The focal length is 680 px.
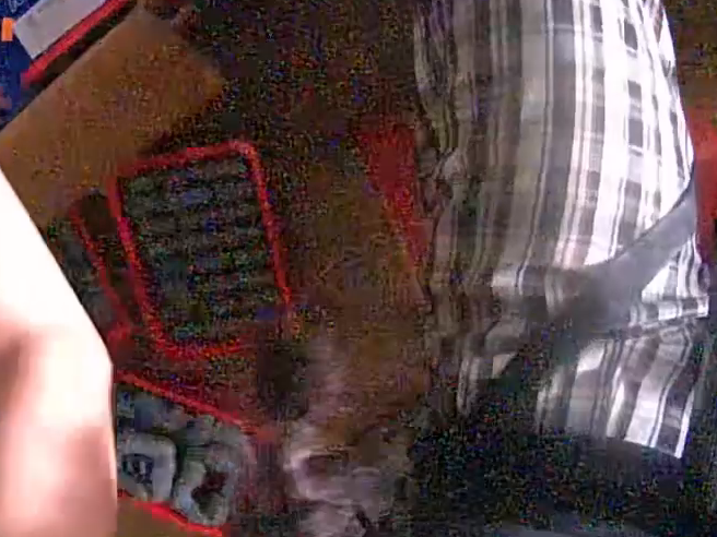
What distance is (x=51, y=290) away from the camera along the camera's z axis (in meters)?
0.334

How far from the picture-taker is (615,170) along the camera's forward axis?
1.066ft

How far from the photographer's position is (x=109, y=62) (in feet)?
1.731

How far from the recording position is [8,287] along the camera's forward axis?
0.313m
